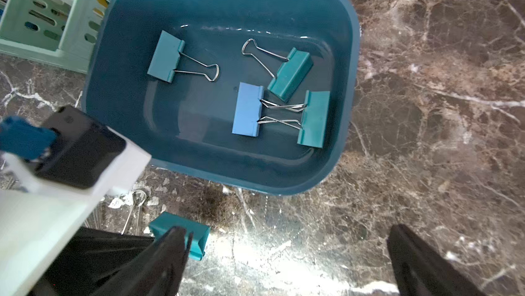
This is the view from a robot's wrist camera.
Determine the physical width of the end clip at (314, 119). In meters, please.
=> 0.024 m.
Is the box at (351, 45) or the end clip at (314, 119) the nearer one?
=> The box.
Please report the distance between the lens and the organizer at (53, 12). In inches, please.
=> 9.2 in.
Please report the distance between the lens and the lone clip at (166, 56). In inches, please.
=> 9.7 in.
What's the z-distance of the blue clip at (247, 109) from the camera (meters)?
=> 0.217 m.
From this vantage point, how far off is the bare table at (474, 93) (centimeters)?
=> 20.0 cm.
